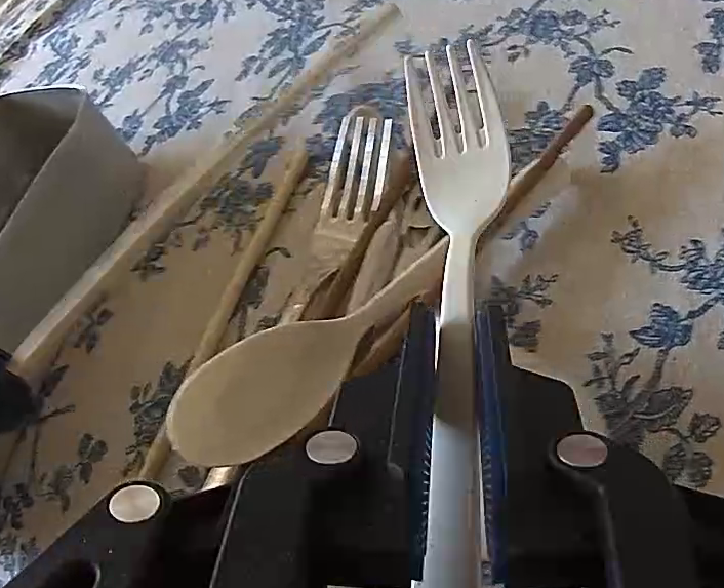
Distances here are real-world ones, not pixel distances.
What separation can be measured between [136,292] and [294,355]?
0.10 metres

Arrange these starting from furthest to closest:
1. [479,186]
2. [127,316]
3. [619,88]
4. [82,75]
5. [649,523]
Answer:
[82,75], [127,316], [619,88], [479,186], [649,523]

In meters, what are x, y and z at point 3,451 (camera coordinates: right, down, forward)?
(-0.154, 0.073, 0.235)

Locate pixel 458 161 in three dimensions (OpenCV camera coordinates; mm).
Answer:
(28, -38, 177)

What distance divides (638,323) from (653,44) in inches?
5.11

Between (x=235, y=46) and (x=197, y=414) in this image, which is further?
(x=235, y=46)

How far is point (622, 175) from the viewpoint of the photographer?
20.2 cm

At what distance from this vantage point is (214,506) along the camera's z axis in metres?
0.08

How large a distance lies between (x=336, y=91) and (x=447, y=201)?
134 millimetres

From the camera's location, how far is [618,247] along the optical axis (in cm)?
18.9

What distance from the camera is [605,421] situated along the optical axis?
165 millimetres

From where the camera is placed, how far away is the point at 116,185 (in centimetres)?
27.6

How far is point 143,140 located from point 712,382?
0.956 feet

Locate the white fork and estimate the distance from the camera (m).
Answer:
(454, 197), 0.170 m

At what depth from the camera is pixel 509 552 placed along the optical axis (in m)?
0.07

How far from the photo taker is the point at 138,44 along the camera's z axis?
389 mm

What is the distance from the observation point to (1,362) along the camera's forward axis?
0.15m
